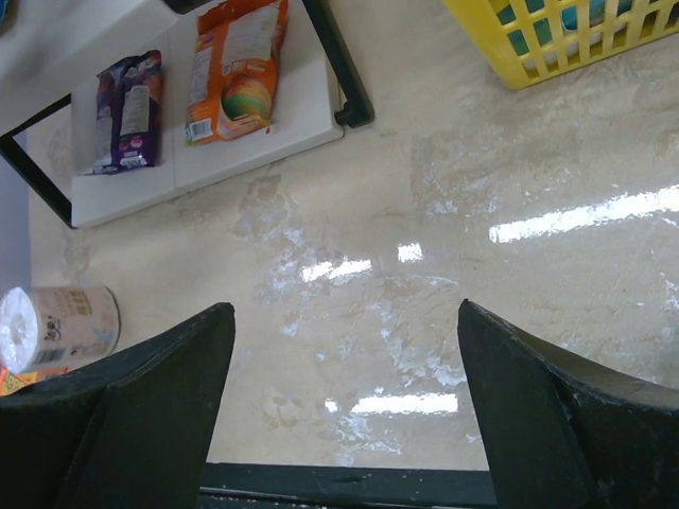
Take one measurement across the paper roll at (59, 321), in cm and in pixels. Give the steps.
True size: about 10.2 cm
Edge pixels: (59, 287), (59, 366)
Apparent size = 366 - 287 = 79 px
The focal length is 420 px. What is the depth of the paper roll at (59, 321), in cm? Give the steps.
Depth = focal length * true size / apparent size = 420 * 10.2 / 79 = 54.2 cm
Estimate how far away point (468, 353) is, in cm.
13.7
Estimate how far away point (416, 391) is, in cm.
37.5
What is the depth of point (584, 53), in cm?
29.5
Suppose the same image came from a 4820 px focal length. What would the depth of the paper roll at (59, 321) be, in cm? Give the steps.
Depth = focal length * true size / apparent size = 4820 * 10.2 / 79 = 622.3 cm
